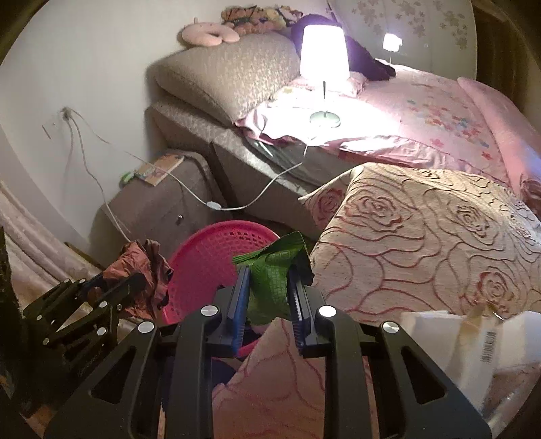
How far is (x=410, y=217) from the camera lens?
19.2cm

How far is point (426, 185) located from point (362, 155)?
0.371 m

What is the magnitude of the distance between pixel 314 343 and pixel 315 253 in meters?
0.143

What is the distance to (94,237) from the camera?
75.9 centimetres

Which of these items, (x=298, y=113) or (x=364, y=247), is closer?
(x=364, y=247)

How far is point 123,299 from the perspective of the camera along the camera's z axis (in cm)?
12.0

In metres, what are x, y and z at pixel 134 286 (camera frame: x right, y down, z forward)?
(-0.109, 0.053, 0.138)

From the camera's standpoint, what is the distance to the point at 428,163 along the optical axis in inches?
17.36

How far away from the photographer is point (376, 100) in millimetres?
731

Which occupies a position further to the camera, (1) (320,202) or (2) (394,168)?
(1) (320,202)

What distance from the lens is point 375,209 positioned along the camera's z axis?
0.680 ft

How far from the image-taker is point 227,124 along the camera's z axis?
2.547ft

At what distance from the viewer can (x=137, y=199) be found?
0.707m

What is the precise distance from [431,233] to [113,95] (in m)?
1.153

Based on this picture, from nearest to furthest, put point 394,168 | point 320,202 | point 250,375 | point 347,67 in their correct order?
point 250,375
point 394,168
point 320,202
point 347,67

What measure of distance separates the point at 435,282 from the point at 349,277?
9.0 centimetres

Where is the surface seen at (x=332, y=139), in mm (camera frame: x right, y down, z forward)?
(200, -261, 601)

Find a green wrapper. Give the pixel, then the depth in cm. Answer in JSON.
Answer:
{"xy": [274, 270], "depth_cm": 10.8}
